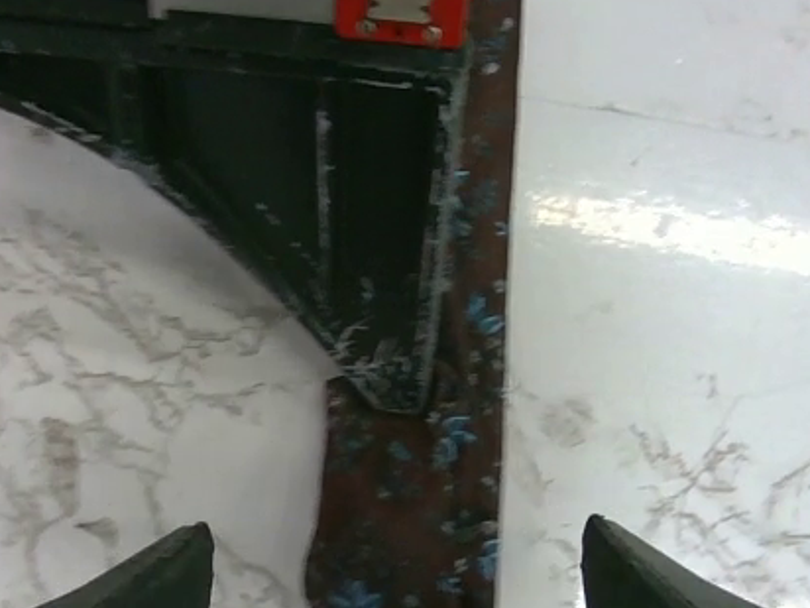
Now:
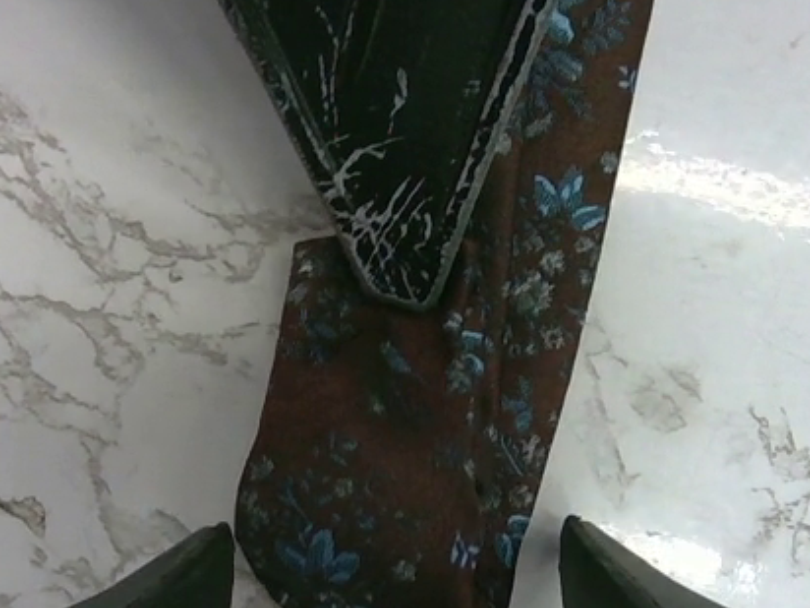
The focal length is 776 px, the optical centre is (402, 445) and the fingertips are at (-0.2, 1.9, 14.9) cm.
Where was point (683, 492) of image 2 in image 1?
[586, 492]
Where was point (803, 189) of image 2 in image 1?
[654, 262]
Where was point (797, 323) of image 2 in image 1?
[661, 361]
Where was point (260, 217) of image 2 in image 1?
[261, 309]
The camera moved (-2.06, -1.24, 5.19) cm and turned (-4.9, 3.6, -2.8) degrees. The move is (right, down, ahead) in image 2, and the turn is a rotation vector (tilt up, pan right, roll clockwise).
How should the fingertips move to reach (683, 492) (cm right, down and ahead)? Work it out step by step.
Same point in image 1: (586, 492)
Lens distortion: small
With the camera's turn undone = (586, 492) rotated by (4.9, -3.6, 2.8) degrees = (534, 433)
Shift in x = 534 - 683 = -149 px
Pixels from centre = 534 - 402 = 132 px
Depth = (focal length * move right - pixels from centre * move ahead) / shift = (776 * (-2.06) - 132 * 5.19) / (-149) = (-1598.56 - 685.08) / (-149) = -2283.64 / (-149) = 15.3 cm
Right of the camera = (x - centre x) * depth / focal length = (683 - 402) * 15.3 / 776 = 5.5 cm
Down from the camera = (y - centre y) * depth / focal length = (492 - 445) * 15.3 / 776 = 0.9 cm
Offset = (right, down, depth) - fingertips = (5.5, 0.9, 15.3) - (-0.2, 1.9, 14.9) = (5.7, -1.0, 0.4) cm
Would the fingertips close on that exact spot? no
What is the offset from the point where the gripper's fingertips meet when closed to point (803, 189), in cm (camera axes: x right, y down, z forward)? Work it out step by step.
Same point in image 1: (654, 262)
Lens distortion: small
With the camera's turn undone = (654, 262) rotated by (4.9, -3.6, 2.8) degrees = (617, 206)
Shift in x = 617 - 803 = -186 px
Pixels from centre = 617 - 402 = 215 px
Depth = (focal length * move right - pixels from centre * move ahead) / shift = (776 * (-2.06) - 215 * 5.19) / (-186) = (-1598.56 - 1115.85) / (-186) = -2714.41 / (-186) = 14.6 cm
Right of the camera = (x - centre x) * depth / focal length = (803 - 402) * 14.6 / 776 = 7.5 cm
Down from the camera = (y - centre y) * depth / focal length = (189 - 445) * 14.6 / 776 = -4.8 cm
Offset = (right, down, depth) - fingertips = (7.5, -4.8, 14.6) - (-0.2, 1.9, 14.9) = (7.7, -6.7, -0.3) cm
Would the fingertips close on that exact spot? no
